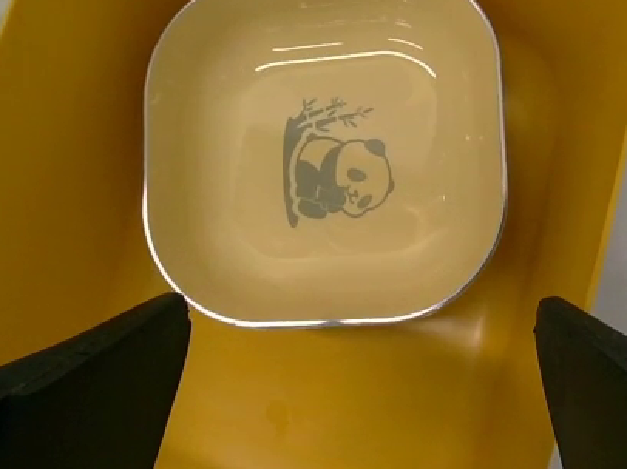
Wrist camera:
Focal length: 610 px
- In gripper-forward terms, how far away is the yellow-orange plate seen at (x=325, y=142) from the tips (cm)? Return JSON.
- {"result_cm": 11.6}
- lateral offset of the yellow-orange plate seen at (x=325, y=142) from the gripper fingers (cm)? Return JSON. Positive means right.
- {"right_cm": -2.0}
